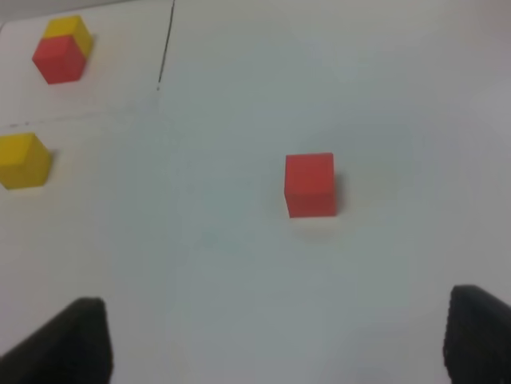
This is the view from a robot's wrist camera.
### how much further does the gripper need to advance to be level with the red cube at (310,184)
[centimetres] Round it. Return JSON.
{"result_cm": 27}

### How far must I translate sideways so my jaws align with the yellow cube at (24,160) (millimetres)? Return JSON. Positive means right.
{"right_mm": -215}

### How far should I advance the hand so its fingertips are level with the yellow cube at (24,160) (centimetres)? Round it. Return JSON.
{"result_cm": 35}

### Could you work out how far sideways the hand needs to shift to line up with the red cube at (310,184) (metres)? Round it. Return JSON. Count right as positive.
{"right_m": 0.05}

